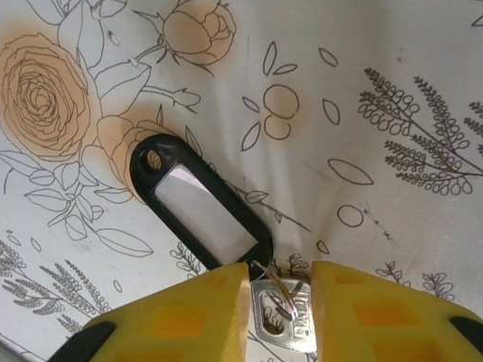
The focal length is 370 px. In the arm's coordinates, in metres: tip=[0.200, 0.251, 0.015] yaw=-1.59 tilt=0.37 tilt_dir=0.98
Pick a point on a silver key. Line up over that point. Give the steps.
Silver key: pixel (287, 325)
Spot straight below the gripper: (285, 269)
Error right in the picture ≈ 0.000 m
Error up in the picture ≈ -0.019 m
Picture right, in the arm's axes = (cos(yaw), sin(yaw)) = (cos(-1.59), sin(-1.59)) = (-0.019, -1.000)
Picture up, in the arm's axes = (-sin(yaw), cos(yaw)) = (1.000, -0.019)
Move = error right × picture right + error up × picture up = 0.000 × (-0.019, -1.000) + (-0.019) × (1.000, -0.019) = (-0.019, 0.000) m
New position = tip + move = (0.200, 0.251) + (-0.019, 0.000) = (0.181, 0.251) m
Length of the move = √((-0.019)² + 0.000²) = 0.019 m
Already lined up (within 0.02 m)? 0.019 < 0.02, so yes
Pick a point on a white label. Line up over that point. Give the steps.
White label: pixel (203, 197)
Spot straight below the gripper: (285, 269)
Error right in the picture ≈ -0.022 m
Error up in the picture ≈ 0.019 m
Picture right, in the arm's axes = (cos(yaw), sin(yaw)) = (cos(-1.59), sin(-1.59)) = (-0.019, -1.000)
Picture up, in the arm's axes = (-sin(yaw), cos(yaw)) = (1.000, -0.019)
Move = error right × picture right + error up × picture up = -0.022 × (-0.019, -1.000) + 0.019 × (1.000, -0.019) = (0.019, 0.022) m
New position = tip + move = (0.200, 0.251) + (0.019, 0.022) = (0.219, 0.273) m
Length of the move = √(0.019² + 0.022²) = 0.029 m
Already lined up (within 0.02 m)? 0.029 ≥ 0.02, so no
